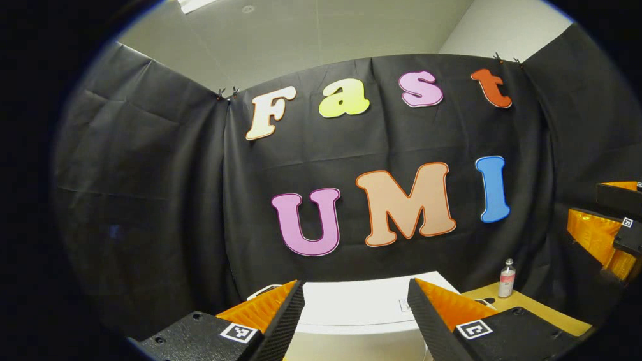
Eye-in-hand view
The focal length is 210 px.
So how far away from us is point (275, 317) in this picture?
Answer: approx. 8.9 centimeters
Given the white microwave oven at (360, 334) and point (386, 110), return the one farther from the camera.
Answer: point (386, 110)
Say the depth of point (347, 325).
Answer: approx. 29.2 centimeters
depth of point (477, 162)
Answer: approx. 61.1 centimeters
depth from camera for point (226, 77)
Answer: approx. 195.3 centimeters
Checking: how far is point (388, 162) from my camera right now?
Answer: approx. 71.9 centimeters
the depth at point (415, 228)?
Answer: approx. 65.0 centimeters
